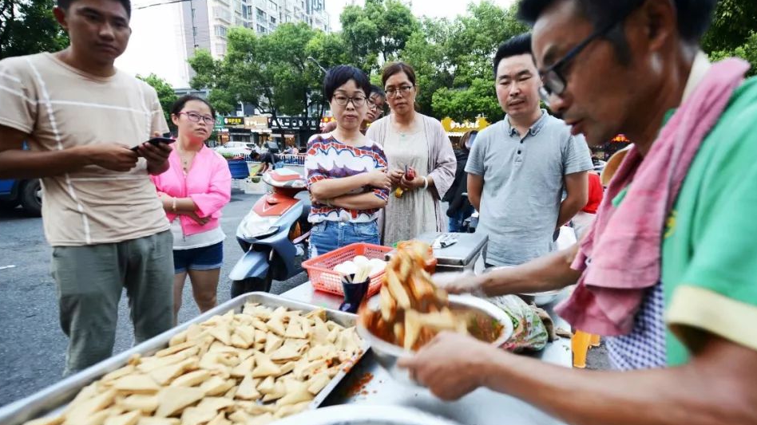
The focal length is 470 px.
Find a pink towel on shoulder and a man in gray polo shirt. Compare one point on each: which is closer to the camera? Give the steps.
Pink towel on shoulder: pixel (644, 213), depth ≈ 63.8 cm
Man in gray polo shirt: pixel (524, 166), depth ≈ 187.1 cm
Compare the depths: 63.8 < 187.1
Closer to the camera: pink towel on shoulder
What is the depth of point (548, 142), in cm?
184.9
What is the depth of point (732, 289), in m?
0.507
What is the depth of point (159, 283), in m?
1.619
